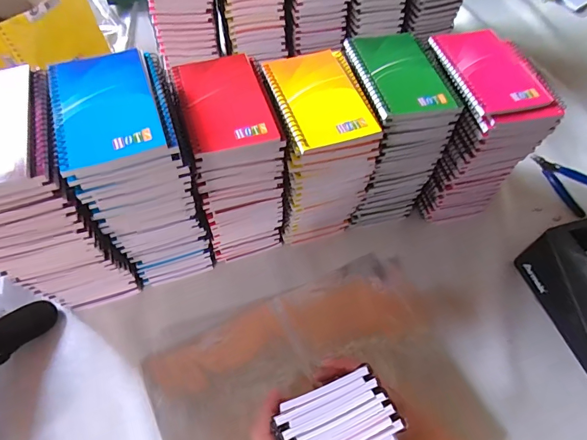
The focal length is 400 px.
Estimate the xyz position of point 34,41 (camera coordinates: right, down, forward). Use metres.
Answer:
(-0.375, -0.259, 0.575)

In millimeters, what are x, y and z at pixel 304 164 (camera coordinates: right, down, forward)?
(11, -56, 398)

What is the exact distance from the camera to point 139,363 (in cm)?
45.9

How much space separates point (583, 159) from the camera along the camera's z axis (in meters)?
0.630

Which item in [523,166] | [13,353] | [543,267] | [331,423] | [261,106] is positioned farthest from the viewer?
[523,166]

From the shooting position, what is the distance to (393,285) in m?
0.532

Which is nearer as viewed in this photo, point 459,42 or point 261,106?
point 261,106

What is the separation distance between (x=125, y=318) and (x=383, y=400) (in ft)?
1.051

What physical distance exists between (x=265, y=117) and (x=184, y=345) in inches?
11.29

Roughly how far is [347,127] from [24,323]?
413mm

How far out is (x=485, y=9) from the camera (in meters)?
0.907

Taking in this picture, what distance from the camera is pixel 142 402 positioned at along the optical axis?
0.436 meters

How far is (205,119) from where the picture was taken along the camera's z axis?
383mm

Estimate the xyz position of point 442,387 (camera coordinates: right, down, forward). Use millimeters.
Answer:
(171, 192, 457)

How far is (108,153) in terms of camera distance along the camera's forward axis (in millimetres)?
315

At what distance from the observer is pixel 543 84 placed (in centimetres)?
42.5

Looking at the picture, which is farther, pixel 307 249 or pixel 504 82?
pixel 307 249

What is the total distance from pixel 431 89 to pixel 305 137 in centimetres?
15.2

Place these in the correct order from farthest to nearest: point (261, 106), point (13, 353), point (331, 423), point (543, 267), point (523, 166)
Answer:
point (523, 166) → point (543, 267) → point (13, 353) → point (261, 106) → point (331, 423)

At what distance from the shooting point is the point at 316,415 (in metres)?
0.326

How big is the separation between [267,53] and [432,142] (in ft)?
1.151

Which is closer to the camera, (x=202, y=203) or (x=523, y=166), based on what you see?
(x=202, y=203)

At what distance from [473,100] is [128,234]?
381 mm
